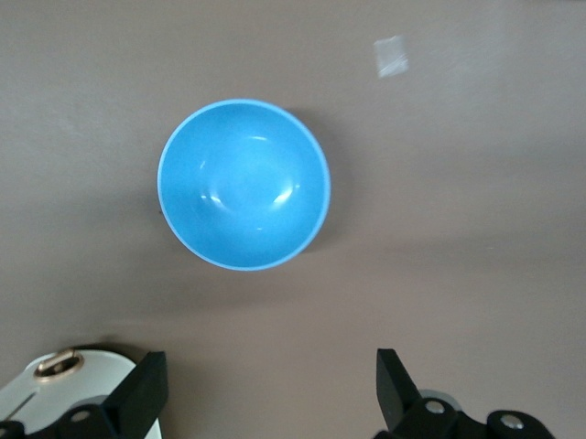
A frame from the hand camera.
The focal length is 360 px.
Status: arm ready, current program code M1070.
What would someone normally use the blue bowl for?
It is normally used for holding or serving food.

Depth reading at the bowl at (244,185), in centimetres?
32.2 cm

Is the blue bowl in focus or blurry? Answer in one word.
Focused

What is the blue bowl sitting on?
The blue bowl is on a plain greyish-brown surface.

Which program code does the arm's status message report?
The status message reports program code M1070.

